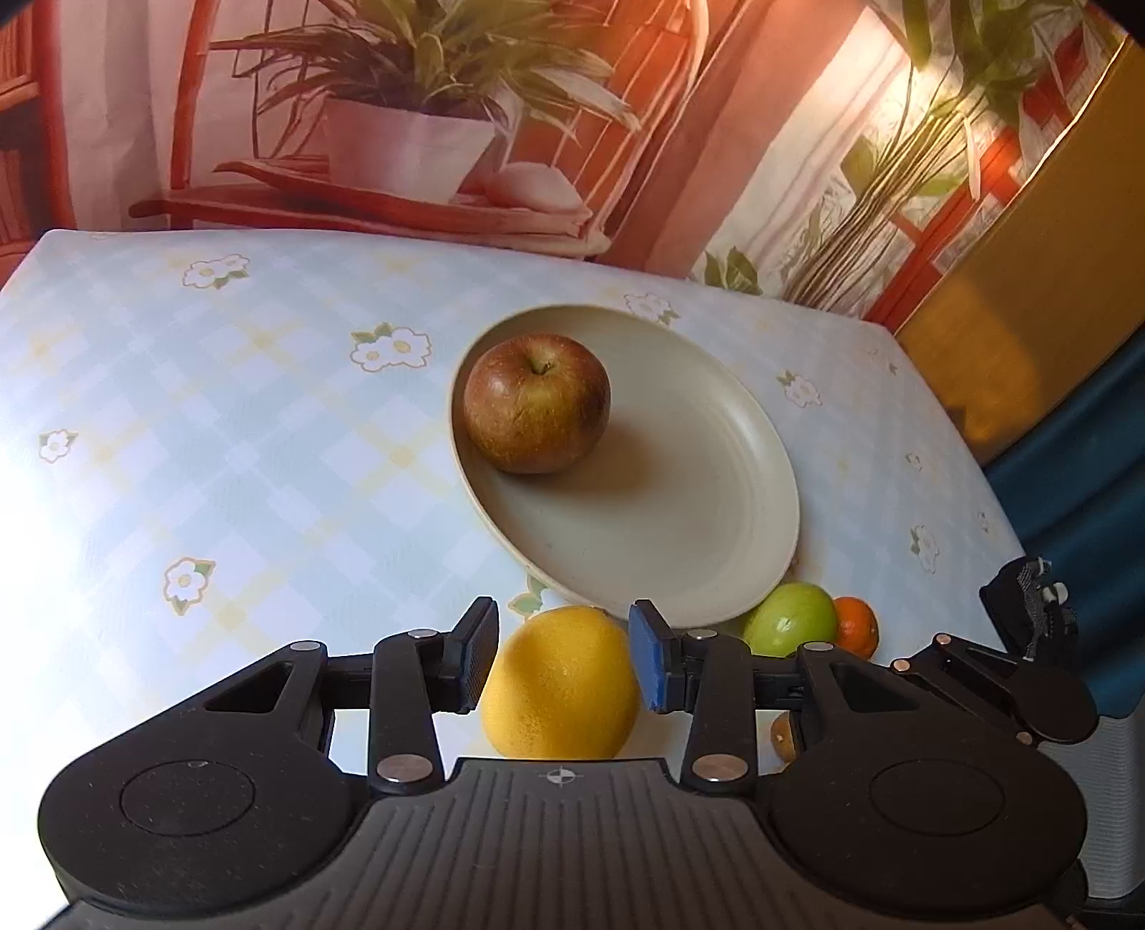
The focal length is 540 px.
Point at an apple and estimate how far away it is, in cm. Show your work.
Location: (537, 405)
Endpoints: (461, 404), (610, 404)
Apparent size = 610 - 461 = 149 px
Real size ≈ 6.1 cm
Depth = focal length × real size / apparent size = 540 × 6.1 / 149 = 22.1 cm
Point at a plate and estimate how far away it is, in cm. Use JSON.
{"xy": [716, 530], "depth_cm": 25.7}
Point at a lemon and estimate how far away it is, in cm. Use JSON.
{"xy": [562, 691], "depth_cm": 13.4}
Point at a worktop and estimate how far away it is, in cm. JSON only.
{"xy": [215, 444], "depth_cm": 19.7}
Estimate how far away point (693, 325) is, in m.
0.366
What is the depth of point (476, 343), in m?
0.243
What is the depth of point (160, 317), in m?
0.220
